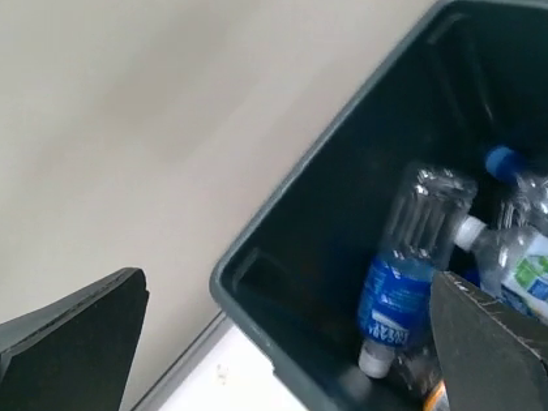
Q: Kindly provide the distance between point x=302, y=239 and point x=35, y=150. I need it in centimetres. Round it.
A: Straight-line distance, point x=302, y=239 to point x=35, y=150: 35 centimetres.
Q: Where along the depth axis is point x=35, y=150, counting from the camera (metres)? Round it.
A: Point x=35, y=150 has a depth from the camera of 0.59 metres.
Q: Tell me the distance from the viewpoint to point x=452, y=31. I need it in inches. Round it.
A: Along the camera's viewing axis, point x=452, y=31 is 17 inches out.
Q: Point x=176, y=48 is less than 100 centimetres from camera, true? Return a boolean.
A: True
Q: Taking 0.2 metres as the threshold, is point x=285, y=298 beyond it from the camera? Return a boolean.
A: True
